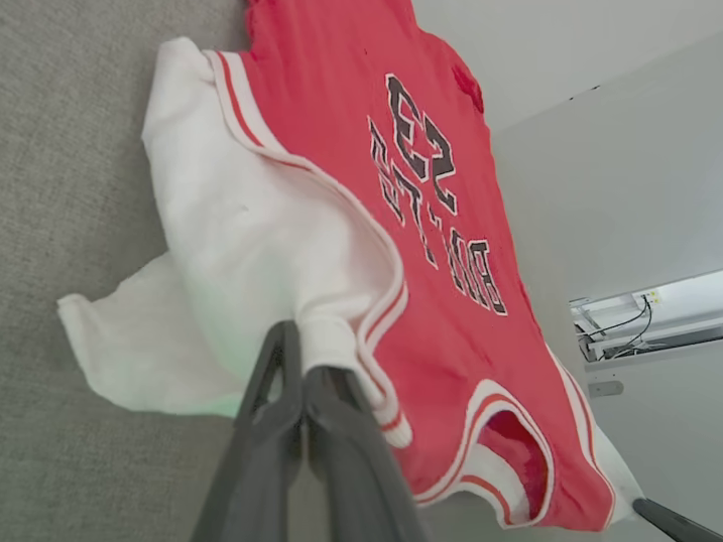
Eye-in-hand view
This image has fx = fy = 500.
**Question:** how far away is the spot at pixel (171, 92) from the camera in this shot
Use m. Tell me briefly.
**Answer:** Depth: 0.166 m.

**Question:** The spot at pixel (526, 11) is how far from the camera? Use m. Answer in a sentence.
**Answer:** The depth is 0.659 m.

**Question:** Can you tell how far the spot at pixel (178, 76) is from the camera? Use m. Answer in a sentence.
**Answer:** It's about 0.170 m away.

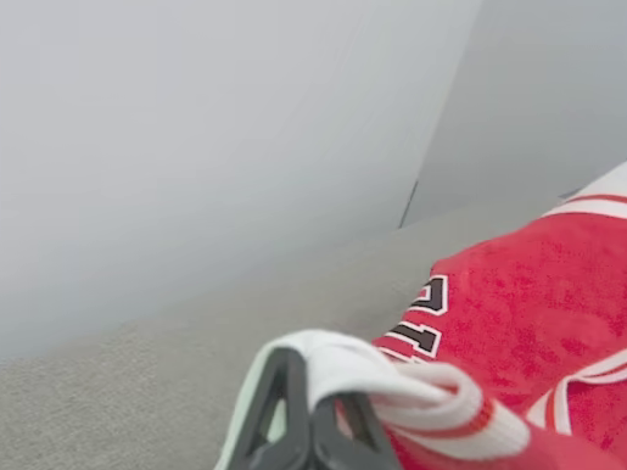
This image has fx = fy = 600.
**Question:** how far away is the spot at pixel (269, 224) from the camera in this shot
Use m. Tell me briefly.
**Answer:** Depth: 0.555 m.

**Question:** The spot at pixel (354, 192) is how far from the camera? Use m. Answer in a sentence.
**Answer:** The depth is 0.614 m.

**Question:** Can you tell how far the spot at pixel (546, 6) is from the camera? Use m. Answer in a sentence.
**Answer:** It's about 0.642 m away.

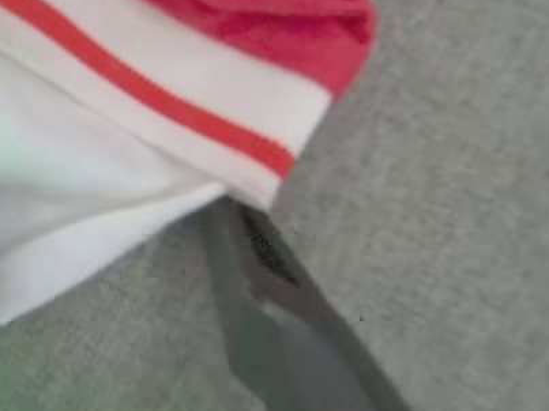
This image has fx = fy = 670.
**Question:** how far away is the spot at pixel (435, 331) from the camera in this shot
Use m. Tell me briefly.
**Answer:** Depth: 0.116 m.

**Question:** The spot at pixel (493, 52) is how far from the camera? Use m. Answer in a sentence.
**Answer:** The depth is 0.117 m.

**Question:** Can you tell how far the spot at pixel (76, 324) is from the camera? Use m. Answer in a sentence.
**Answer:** It's about 0.110 m away.

